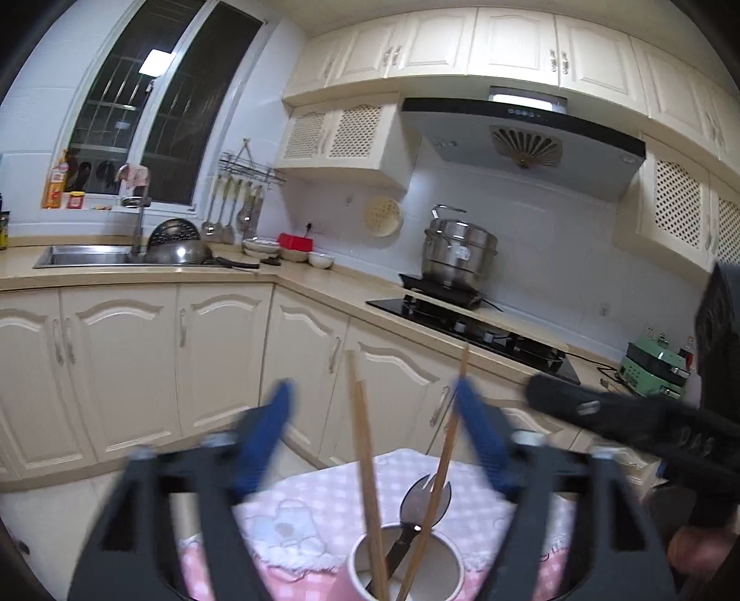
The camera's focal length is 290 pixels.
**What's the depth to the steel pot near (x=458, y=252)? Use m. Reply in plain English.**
The steel pot near (x=458, y=252) appears at a camera distance of 0.962 m.

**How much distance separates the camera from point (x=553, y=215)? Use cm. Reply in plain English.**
The estimated depth of point (x=553, y=215) from the camera is 106.2 cm.

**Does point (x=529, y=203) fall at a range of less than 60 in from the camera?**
yep

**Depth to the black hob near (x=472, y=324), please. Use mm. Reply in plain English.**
From where the picture was taken, the black hob near (x=472, y=324) is about 885 mm away.

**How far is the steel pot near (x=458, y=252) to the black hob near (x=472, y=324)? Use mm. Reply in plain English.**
The estimated distance from the black hob near (x=472, y=324) to the steel pot near (x=458, y=252) is 261 mm.

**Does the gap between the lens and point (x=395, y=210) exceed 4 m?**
nope

